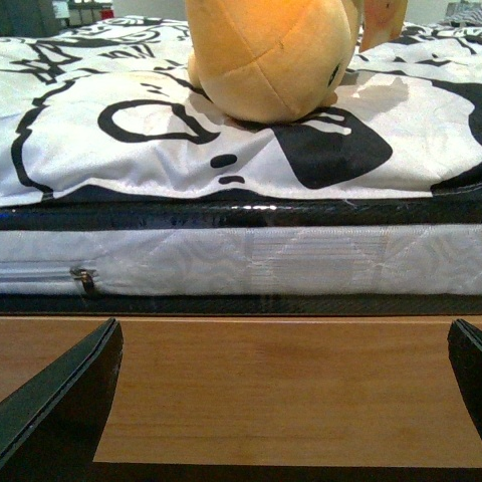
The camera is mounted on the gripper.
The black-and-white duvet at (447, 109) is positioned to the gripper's right.
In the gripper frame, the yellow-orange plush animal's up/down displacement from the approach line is 4.8 cm up.
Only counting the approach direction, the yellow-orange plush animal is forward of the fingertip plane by 16.6 cm.
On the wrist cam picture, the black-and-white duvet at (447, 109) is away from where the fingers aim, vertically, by 1.2 cm up.
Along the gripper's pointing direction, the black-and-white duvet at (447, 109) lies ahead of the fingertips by 21.3 cm.
